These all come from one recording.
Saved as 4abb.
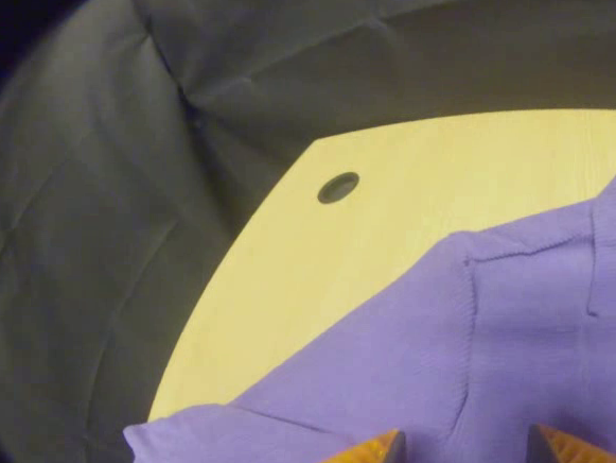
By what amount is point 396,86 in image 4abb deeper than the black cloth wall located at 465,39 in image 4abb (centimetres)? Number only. 11.3
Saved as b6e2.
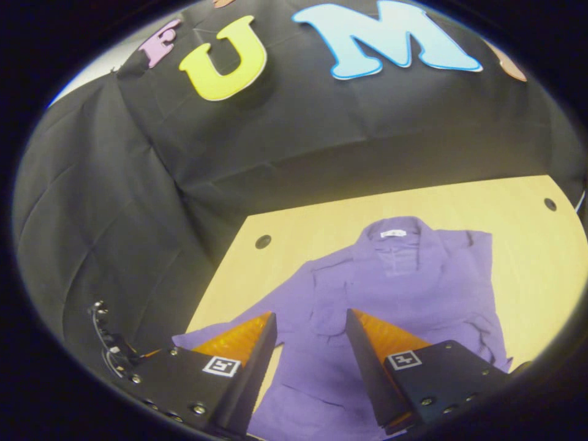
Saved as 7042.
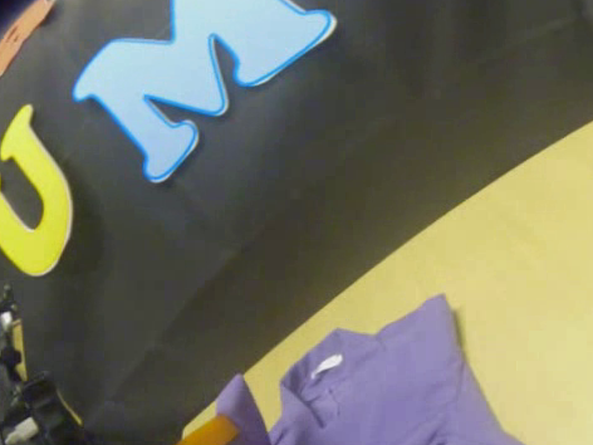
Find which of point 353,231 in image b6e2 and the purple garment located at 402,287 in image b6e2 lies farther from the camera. point 353,231 in image b6e2
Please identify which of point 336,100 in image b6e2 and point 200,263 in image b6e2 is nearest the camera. point 336,100 in image b6e2
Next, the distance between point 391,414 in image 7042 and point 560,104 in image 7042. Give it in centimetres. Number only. 57.0
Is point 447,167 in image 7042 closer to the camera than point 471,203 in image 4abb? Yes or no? No
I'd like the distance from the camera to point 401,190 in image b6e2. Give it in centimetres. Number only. 49.6
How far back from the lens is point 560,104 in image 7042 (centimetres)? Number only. 52.6
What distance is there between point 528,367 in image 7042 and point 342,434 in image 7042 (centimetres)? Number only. 22.9
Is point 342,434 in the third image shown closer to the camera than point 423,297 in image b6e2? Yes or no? No
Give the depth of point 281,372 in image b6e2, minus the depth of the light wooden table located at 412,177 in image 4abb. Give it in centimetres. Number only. -11.6
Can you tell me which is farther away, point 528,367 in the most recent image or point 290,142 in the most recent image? point 290,142 in the most recent image
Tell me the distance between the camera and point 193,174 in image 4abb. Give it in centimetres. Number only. 82.7
